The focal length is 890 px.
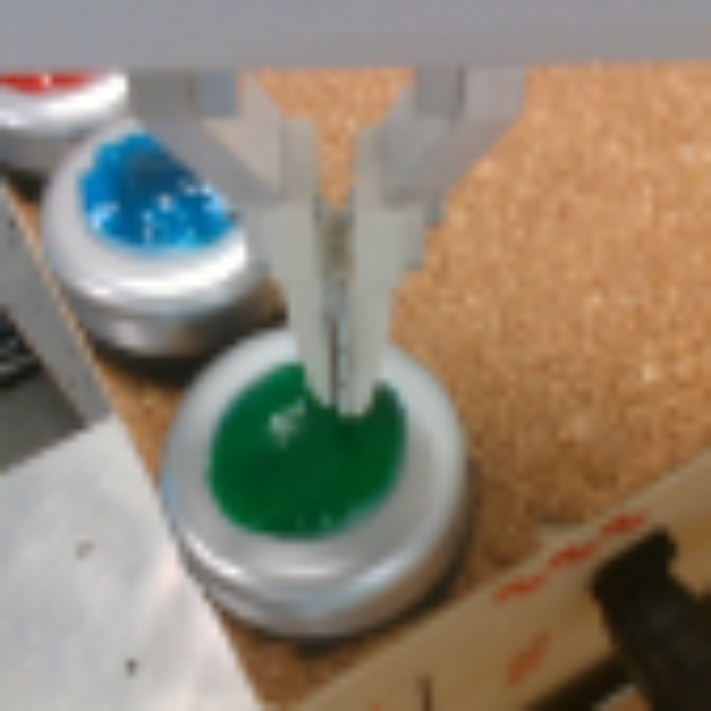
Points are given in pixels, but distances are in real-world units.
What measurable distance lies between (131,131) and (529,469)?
0.14 metres

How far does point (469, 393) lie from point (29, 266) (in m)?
1.14

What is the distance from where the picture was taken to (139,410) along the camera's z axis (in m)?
0.24

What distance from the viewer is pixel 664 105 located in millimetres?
282

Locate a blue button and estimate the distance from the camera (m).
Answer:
[148,207], 0.220 m

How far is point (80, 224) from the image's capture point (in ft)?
0.74

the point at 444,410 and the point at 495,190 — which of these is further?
the point at 495,190

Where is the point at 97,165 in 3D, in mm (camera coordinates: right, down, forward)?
(-68, -49, 227)

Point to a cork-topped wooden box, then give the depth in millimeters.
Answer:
(554, 258), 255 millimeters

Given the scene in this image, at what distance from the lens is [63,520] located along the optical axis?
0.70 m

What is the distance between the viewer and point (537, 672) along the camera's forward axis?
334 millimetres

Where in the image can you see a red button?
[55, 97]

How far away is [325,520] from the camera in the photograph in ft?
0.59

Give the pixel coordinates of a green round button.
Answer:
(317, 461)

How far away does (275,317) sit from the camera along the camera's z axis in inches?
9.12

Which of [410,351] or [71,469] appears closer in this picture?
[410,351]

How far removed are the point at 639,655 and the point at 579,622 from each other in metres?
0.04

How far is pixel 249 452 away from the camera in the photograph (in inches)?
7.31

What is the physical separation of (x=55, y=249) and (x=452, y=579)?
12.8 centimetres

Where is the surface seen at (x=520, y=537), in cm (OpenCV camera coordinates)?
(3.7, 4.3, 21.4)

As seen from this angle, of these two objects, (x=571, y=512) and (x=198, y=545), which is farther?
(x=571, y=512)
